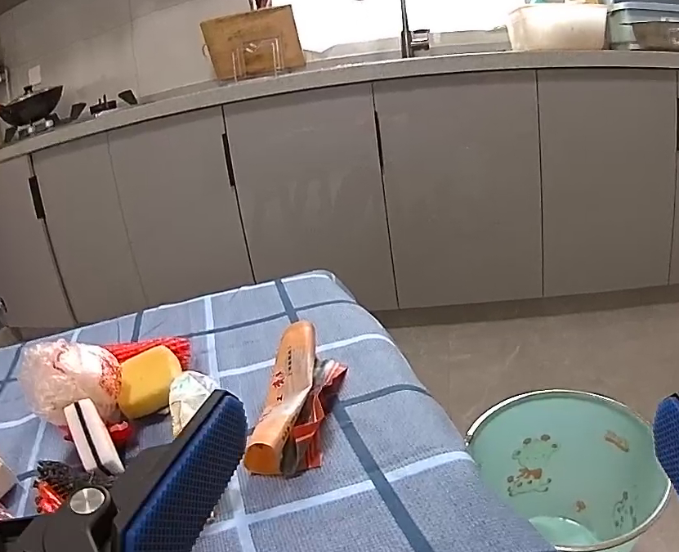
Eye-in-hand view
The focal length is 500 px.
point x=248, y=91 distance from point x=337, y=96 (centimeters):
25
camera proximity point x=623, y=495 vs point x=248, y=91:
point x=623, y=495
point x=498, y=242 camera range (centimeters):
134
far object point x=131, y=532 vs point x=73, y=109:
point x=73, y=109
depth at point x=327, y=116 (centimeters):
129
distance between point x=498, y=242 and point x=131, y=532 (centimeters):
136
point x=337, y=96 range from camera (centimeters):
127
